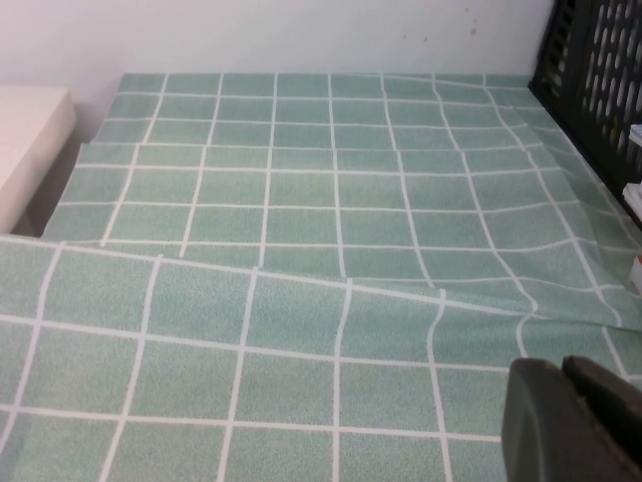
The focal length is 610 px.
### For this image, determine the depth of the checked table seen at (302, 302). I need it in mm.
313

### Please report the distance between the lens and the point at (20, 261). I need it in mm.
310

### I need the actual distance from the checked table seen at (302, 302) to the cream box seen at (30, 141), not the on-screen one. I need it in mm.
299

### distance from camera to the point at (151, 248) in mm?
380

### How much distance lies between the point at (456, 171) and the point at (20, 261), point to point in mm?
300

### What distance separates the cream box seen at (30, 141) from the camera in mm?
483

### The point at (82, 430) — depth in mm?
278

### Could you estimate how much farther the point at (456, 171) is from the camera than the point at (67, 449) in mm?
189

